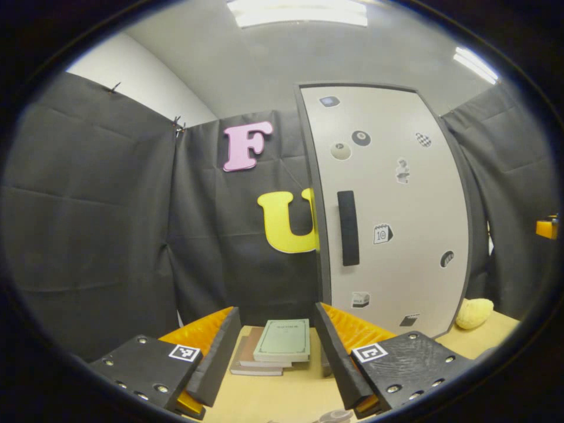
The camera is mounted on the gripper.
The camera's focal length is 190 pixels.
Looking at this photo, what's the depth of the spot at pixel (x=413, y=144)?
0.362 m
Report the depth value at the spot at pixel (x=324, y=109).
0.411 m
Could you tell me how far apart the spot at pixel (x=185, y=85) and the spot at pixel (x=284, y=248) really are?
2.415 m
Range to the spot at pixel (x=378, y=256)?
0.347 m
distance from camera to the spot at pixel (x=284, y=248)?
0.865 m
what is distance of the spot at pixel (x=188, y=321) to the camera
0.800 m
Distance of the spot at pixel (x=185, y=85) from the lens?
1.581 m
